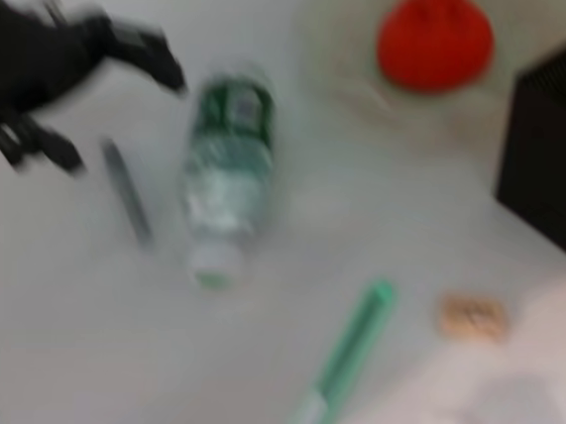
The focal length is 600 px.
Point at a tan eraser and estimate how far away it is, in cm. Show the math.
Position in the image: (468, 317)
Endpoints: (440, 316), (506, 318)
Apparent size = sqrt((506 - 440)^2 + (318 - 316)^2) = 66 px
Physical size: about 3.6 cm
Depth = focal length * physical size / apparent size = 600 * 3.6 / 66 = 32.7 cm
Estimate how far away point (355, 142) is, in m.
0.423
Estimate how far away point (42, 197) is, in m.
0.445
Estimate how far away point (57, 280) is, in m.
0.399
